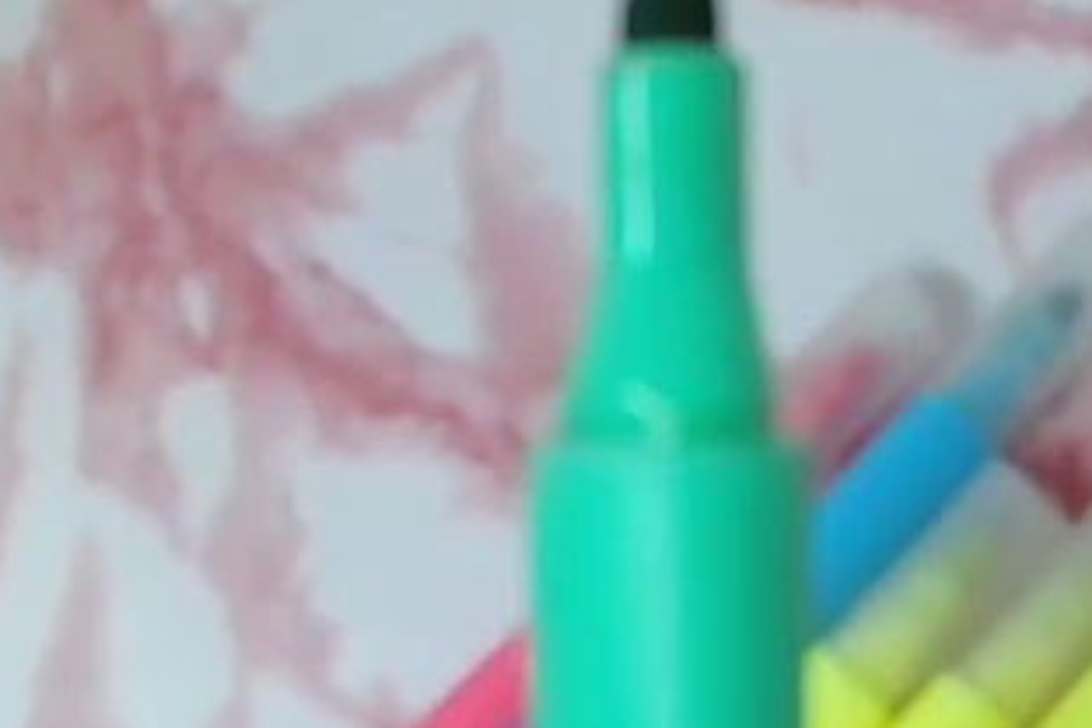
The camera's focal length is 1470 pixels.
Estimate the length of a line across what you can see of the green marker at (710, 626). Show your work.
True span ≈ 1.4 cm
Endpoints: (538, 628), (808, 625)
Span in pixels = sqrt((808 - 538)^2 + (628 - 625)^2) = 270 px
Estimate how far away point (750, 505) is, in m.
0.071
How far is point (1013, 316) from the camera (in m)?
0.208
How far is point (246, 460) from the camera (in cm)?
24.8
